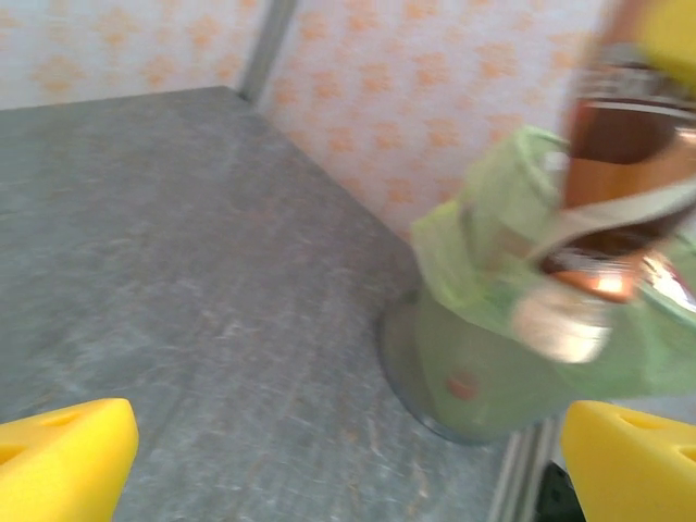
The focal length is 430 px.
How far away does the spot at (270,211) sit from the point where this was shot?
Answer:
59.6 centimeters
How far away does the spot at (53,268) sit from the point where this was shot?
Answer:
39.4 centimeters
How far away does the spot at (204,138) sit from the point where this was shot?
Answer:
63.3 centimeters
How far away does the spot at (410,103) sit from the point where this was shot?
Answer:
67.4 centimeters
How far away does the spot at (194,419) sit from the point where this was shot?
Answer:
36.8 centimeters
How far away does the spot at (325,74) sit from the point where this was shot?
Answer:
73.0 centimeters
